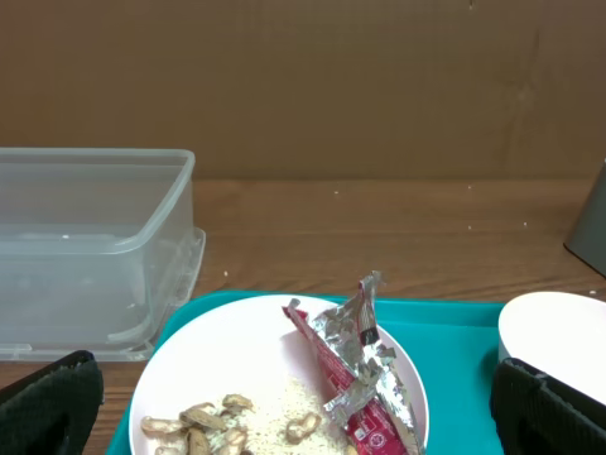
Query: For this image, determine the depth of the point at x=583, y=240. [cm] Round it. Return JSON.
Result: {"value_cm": 44}
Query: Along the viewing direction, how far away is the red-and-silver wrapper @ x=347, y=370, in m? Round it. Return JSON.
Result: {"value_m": 0.25}
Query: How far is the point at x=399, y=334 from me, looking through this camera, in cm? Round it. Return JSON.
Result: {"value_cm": 34}
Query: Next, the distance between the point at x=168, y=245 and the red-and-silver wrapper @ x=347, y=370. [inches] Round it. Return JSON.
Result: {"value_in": 7}
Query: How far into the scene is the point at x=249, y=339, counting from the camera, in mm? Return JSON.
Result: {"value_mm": 320}
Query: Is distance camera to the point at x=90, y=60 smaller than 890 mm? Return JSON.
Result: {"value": true}
